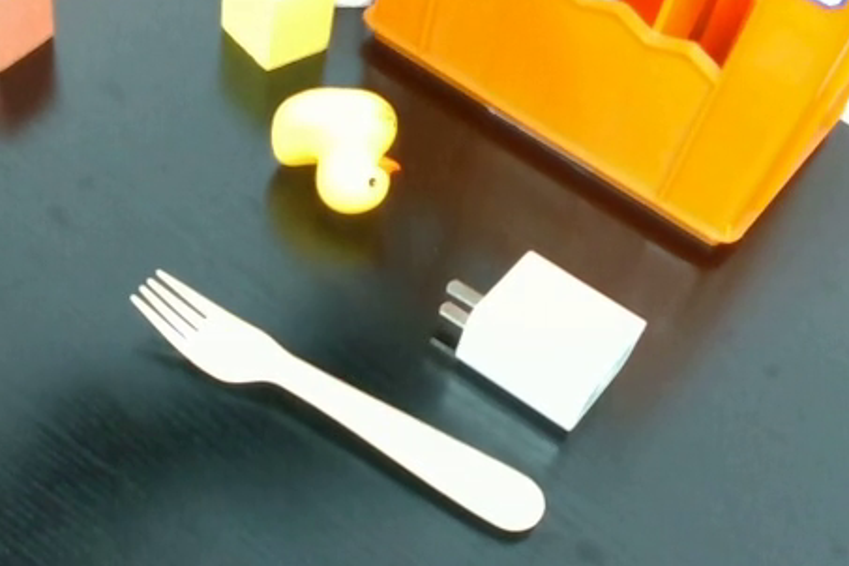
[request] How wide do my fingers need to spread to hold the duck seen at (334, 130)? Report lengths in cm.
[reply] Around 4.6 cm, I'd say.
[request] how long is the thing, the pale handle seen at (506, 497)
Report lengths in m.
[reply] Roughly 0.106 m.
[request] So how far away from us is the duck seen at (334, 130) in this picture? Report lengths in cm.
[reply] 44.6 cm, roughly.
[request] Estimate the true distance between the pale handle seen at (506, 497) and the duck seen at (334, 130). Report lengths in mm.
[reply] Approximately 163 mm.
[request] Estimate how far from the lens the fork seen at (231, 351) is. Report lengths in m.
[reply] 0.408 m, roughly.
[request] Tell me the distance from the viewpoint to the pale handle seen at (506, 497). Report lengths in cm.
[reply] That's 39.5 cm.
